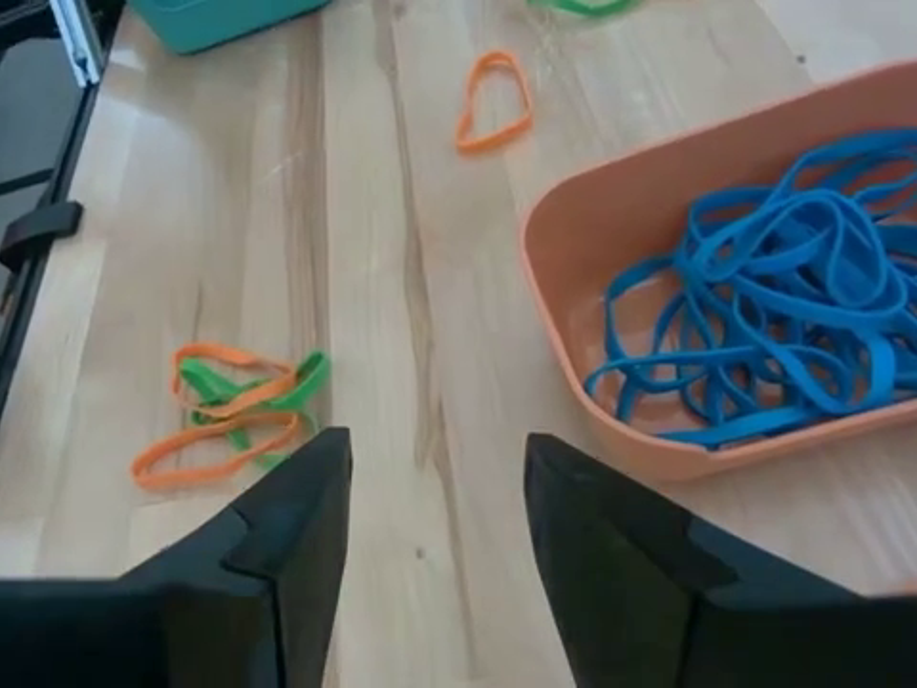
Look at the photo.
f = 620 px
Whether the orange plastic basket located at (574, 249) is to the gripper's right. Yes.
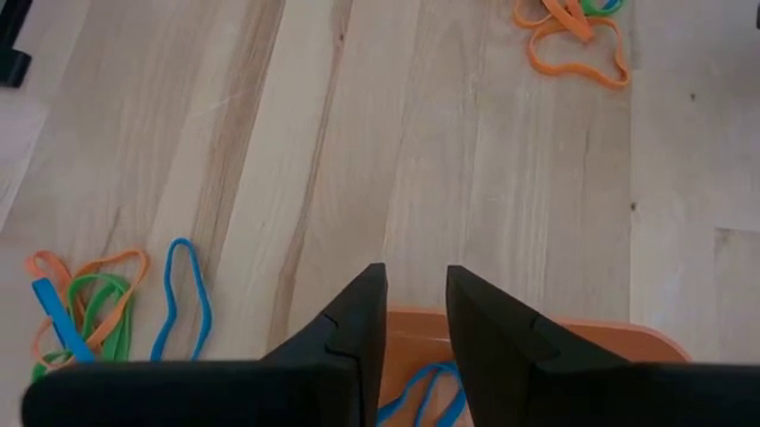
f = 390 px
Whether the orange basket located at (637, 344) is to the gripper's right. Yes.
